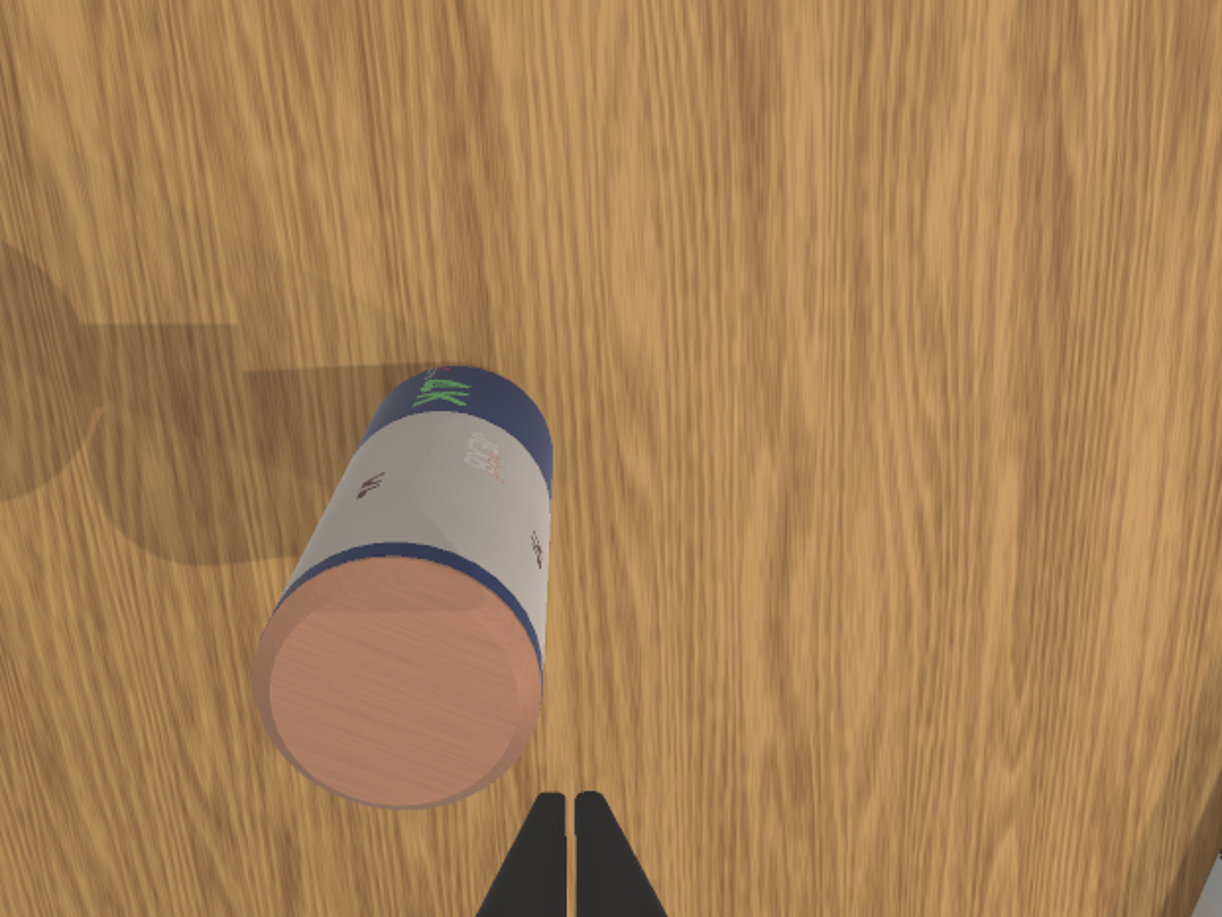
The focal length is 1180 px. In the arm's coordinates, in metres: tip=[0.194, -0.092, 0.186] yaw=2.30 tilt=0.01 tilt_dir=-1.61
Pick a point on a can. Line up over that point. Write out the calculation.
Can: at (420, 601)
Going straight down, the gripper lands at: (572, 340)
Offset right in the image ~ -0.027 m
Offset up in the image ~ -0.012 m
Image right, in the arm's axes = (cos(yaw), sin(yaw)) = (cos(2.30), sin(2.30)) = (-0.666, 0.746)
Image up, in the arm's axes = (-sin(yaw), cos(yaw)) = (-0.746, -0.666)
Move = offset right * image right + offset up * image up = -0.027 * (-0.666, 0.746) + (-0.012) * (-0.746, -0.666) = (0.027, -0.012) m
Goal = tip + move = (0.194, -0.092) + (0.027, -0.012) = (0.221, -0.104) m
Distance to move = sqrt(0.027**2 + (-0.012)**2) = 0.030 m
Lined up already (within 0.02 m)? 0.030 >= 0.02, so no
